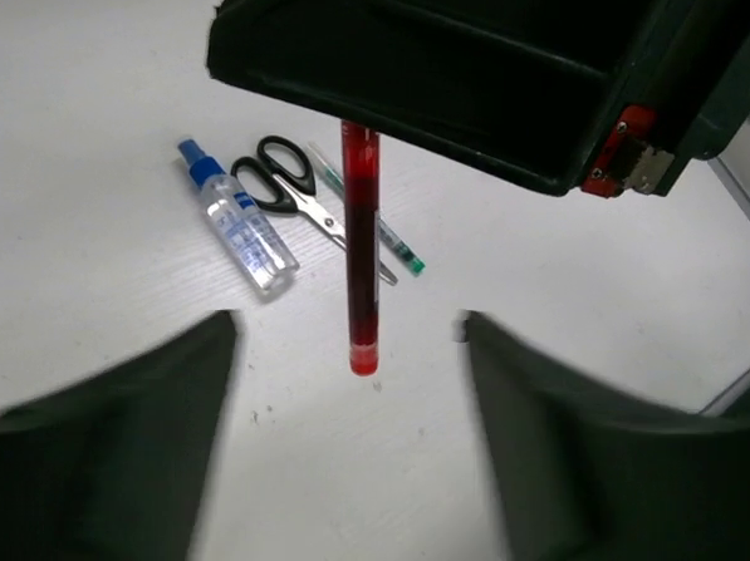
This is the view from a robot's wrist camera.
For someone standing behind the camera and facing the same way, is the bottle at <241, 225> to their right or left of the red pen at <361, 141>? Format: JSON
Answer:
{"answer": "left"}
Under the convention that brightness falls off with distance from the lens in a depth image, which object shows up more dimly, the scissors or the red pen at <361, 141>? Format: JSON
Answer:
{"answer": "the scissors"}
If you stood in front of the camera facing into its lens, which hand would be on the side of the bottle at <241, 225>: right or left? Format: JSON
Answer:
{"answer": "right"}
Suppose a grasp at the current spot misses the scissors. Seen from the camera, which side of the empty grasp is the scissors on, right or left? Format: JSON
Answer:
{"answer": "left"}
